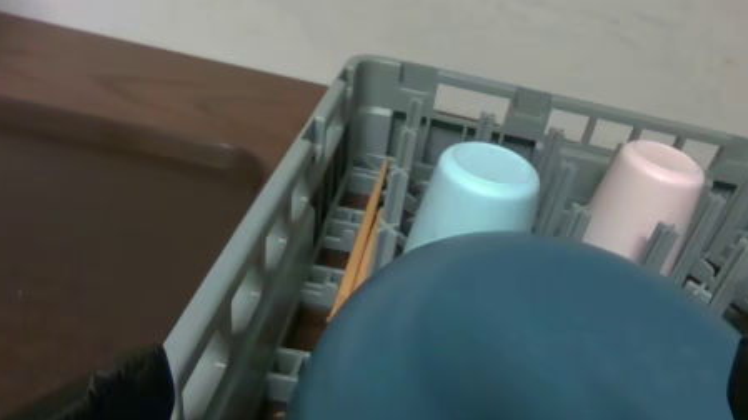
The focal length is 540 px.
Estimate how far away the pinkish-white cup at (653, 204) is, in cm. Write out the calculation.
True size ≈ 5.9 cm
Edge pixels: (602, 183), (690, 219)
Apparent size = √((690 − 602)² + (219 − 183)²) = 95 px
Distance = focal length × true size / apparent size = 540 × 5.9 / 95 = 33.5 cm
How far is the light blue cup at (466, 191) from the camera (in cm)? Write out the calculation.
True size ≈ 6.5 cm
Edge pixels: (422, 199), (539, 179)
Apparent size = √((539 − 422)² + (199 − 179)²) = 119 px
Distance = focal length × true size / apparent size = 540 × 6.5 / 119 = 29.5 cm
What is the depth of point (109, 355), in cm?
26.4
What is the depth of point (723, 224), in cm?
44.7
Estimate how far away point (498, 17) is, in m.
0.568
